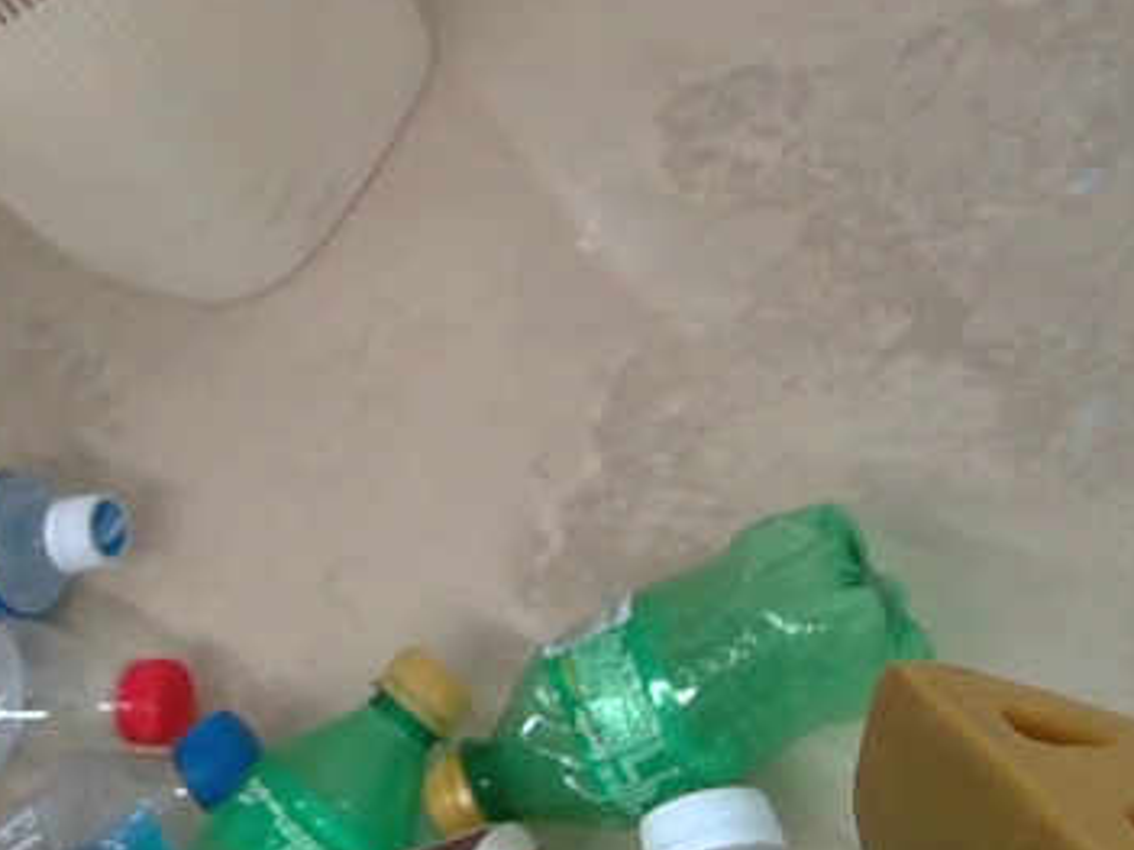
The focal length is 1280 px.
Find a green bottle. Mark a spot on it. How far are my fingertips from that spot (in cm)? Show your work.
Where the fingertips would meet: at (395, 722), depth ≈ 9.4 cm
Green bottle: at (693, 683), depth ≈ 36.6 cm
Forward = object depth - fingertip depth = 36.6 - 9.4 = 27.2 cm
Right of the fingertips ≈ 8.8 cm
Down from the fingertips ≈ 8.7 cm
Distance = sqrt(forward^2 + right^2 + down^2) = sqrt(27.2^2 + 8.8^2 + 8.7^2) = 29.9 cm
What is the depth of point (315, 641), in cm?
49.5
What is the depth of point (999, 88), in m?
0.503
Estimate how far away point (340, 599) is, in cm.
50.1
